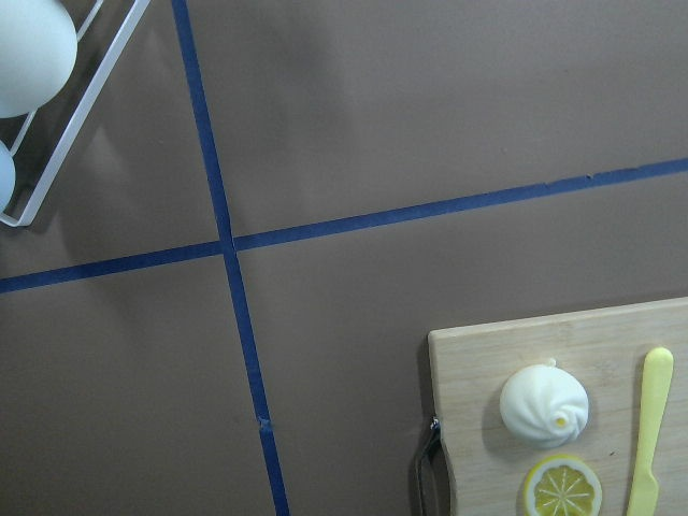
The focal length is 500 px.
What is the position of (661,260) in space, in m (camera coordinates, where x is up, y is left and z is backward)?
(0.000, -0.242, -0.380)

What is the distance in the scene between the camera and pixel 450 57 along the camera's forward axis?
35.9 centimetres

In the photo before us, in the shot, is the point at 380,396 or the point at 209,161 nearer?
the point at 209,161

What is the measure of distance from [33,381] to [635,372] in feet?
1.471

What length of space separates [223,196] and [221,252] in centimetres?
4.1

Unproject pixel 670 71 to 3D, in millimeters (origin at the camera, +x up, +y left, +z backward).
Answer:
(140, -240, -367)

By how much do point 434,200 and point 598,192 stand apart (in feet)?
0.406

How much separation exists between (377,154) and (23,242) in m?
0.263

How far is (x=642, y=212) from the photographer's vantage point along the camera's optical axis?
377mm

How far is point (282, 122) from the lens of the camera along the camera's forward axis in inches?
14.09

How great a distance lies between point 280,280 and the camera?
0.370m

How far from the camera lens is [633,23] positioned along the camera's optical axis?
36.2 centimetres

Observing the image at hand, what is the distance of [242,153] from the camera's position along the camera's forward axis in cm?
35.9

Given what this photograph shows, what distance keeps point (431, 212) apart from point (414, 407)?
0.150m

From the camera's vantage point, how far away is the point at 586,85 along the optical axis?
0.365 m

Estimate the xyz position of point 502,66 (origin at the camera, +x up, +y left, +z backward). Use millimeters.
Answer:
(141, -114, -361)

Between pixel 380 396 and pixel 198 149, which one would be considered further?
pixel 380 396

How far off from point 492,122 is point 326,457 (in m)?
0.282

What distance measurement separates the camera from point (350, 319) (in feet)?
1.232

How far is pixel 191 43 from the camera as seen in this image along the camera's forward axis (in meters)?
0.349
